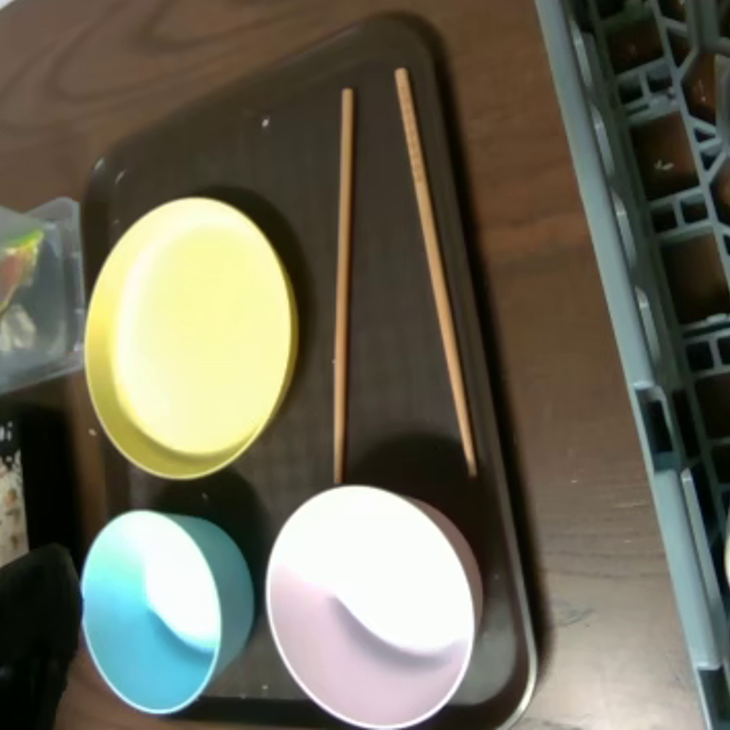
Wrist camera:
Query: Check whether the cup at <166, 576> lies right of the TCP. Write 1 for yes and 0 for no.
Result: 0
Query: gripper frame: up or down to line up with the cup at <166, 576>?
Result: Move the gripper down.
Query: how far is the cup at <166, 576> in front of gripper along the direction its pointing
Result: Close to 27.4 centimeters.
